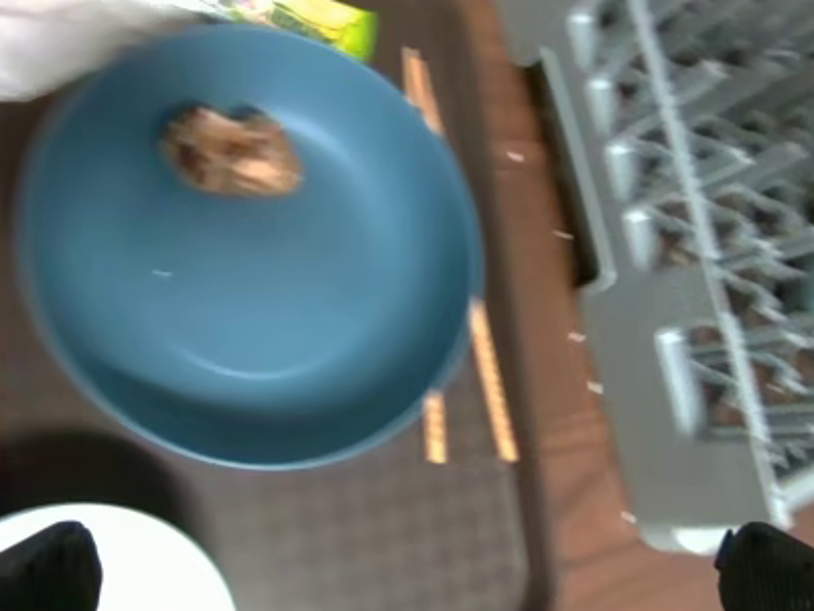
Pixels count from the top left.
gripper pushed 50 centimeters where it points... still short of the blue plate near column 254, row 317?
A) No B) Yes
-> A
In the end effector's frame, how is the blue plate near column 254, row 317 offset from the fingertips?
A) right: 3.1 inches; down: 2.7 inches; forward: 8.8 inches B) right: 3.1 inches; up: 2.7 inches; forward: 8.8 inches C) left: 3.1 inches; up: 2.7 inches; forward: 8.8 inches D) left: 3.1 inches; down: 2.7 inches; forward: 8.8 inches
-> D
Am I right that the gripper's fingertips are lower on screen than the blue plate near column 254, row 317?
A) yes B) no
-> A
